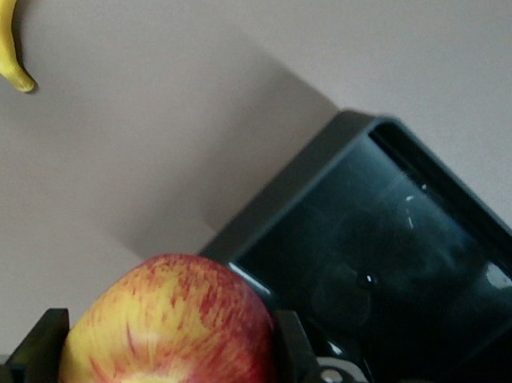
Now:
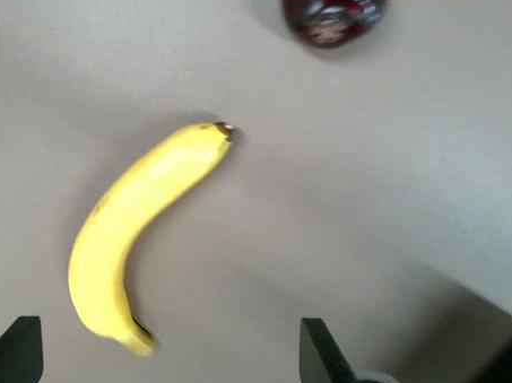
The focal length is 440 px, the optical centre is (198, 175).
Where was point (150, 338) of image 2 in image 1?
[30, 79]
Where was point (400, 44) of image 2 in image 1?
out of view
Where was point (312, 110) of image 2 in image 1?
out of view
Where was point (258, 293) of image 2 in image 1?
[118, 48]
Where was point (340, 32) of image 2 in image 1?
out of view
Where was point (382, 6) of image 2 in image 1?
out of view
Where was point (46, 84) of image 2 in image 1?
out of view
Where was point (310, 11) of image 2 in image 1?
out of view
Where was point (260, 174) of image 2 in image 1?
out of view
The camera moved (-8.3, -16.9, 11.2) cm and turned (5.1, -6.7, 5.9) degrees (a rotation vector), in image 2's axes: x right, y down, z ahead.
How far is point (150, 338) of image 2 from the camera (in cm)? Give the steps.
Same point in image 1: (30, 79)
Lens distortion: small
With the camera's turn undone = (30, 79) rotated by (-5.1, 6.7, -5.9) degrees = (82, 136)
Parallax in y = 136 - 338 = -202 px
Pixels from centre = 136 - 175 = -39 px
Depth = (focal length * move down - pixels from centre * move ahead) / parallax = (440 * (-16.9) - (-39) * 11.2) / (-202) = (-7436 - (-436.8)) / (-202) = -6999.2 / (-202) = 34.6 cm
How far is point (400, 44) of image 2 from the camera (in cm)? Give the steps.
Same point in image 1: out of view, so can't triangulate
Estimated depth ≈ 28.9 cm
